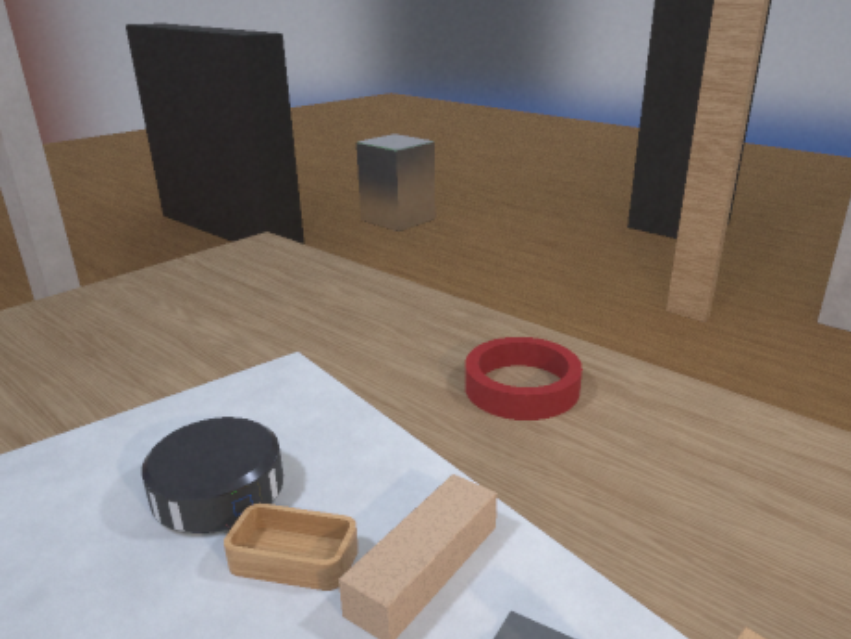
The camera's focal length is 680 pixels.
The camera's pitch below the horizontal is 26°.
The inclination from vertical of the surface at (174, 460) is 90°.
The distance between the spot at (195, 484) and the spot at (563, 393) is 0.28 m.
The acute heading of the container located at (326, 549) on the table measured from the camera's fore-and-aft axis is 75°.
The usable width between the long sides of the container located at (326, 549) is 0.03 m.
